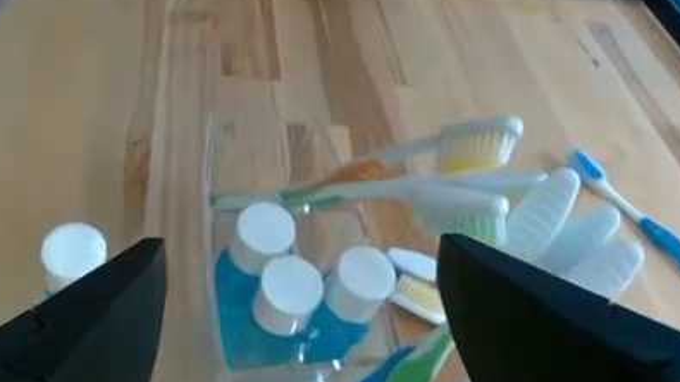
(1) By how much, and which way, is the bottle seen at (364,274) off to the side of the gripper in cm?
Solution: Right 2.8 centimetres
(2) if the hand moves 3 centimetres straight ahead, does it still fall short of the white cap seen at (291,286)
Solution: Yes
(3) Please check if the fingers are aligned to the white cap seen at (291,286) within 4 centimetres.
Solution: No
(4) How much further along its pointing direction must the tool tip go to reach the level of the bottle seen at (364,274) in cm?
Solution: Approximately 8.1 centimetres
